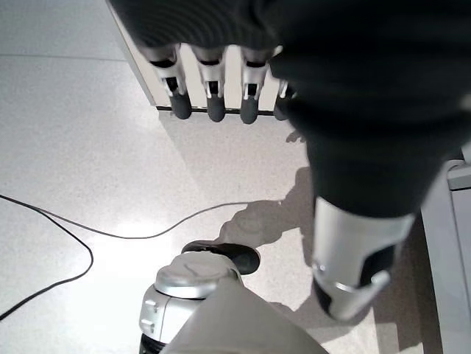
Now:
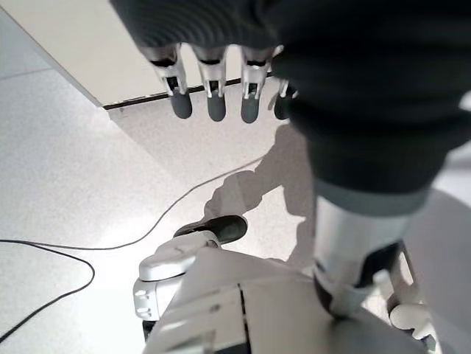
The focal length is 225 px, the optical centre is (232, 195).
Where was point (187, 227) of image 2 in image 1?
[200, 243]
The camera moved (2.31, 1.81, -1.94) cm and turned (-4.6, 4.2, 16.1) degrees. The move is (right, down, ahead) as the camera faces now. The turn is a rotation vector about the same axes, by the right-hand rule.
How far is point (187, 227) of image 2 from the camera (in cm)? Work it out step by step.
In image 1: (200, 243)
Lens distortion: small
With the camera's turn undone = (200, 243) rotated by (4.6, -4.2, -16.1) degrees = (196, 234)
Disparity in x = 196 - 187 = 9 px, too small to triangulate
Depth by eye ≈ 62.7 cm
